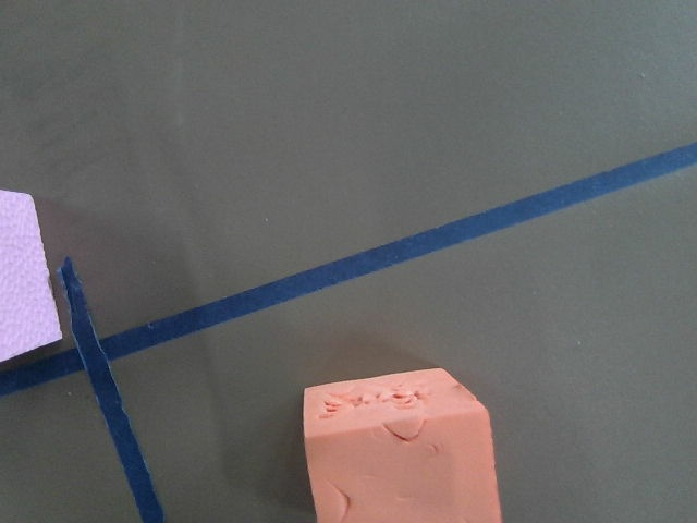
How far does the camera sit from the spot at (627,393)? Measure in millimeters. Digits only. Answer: 233
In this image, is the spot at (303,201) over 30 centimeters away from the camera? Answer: No
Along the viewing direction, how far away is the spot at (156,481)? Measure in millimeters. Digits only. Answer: 216
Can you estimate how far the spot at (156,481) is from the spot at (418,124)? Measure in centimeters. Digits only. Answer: 19.0
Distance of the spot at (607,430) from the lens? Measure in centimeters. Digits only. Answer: 23.2
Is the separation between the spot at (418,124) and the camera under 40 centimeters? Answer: Yes
